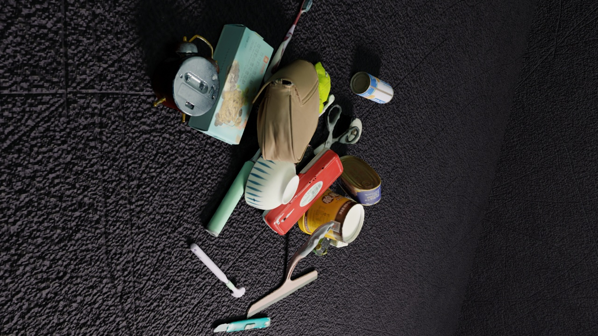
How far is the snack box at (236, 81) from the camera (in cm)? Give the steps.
Opposite edges: (252, 30), (212, 137)
Actual size across the view: about 18.0 cm
Size in the image = sqrt((252 - 212)^2 + (137 - 30)^2) = 114 px
Focal length: about 430 px
Distance from the camera = focal length * actual size / size in the image = 430 * 18.0 / 114 = 67.9 cm
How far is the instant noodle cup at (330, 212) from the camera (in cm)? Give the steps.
Opposite edges: (308, 208), (360, 232)
Actual size across the view: about 12.9 cm
Size in the image = sqrt((360 - 308)^2 + (232 - 208)^2) = 57 px
Distance from the camera = focal length * actual size / size in the image = 430 * 12.9 / 57 = 97.3 cm
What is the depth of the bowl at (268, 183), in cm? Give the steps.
Opposite edges: (246, 182), (299, 182)
Actual size across the view: about 9.8 cm
Size in the image = 299 - 246 = 53 px
Distance from the camera = focal length * actual size / size in the image = 430 * 9.8 / 53 = 79.5 cm
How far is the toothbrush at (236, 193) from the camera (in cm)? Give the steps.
Opposite edges: (260, 151), (210, 234)
Actual size across the view: about 17.5 cm
Size in the image = sqrt((260 - 210)^2 + (234 - 151)^2) = 97 px
Distance from the camera = focal length * actual size / size in the image = 430 * 17.5 / 97 = 77.6 cm
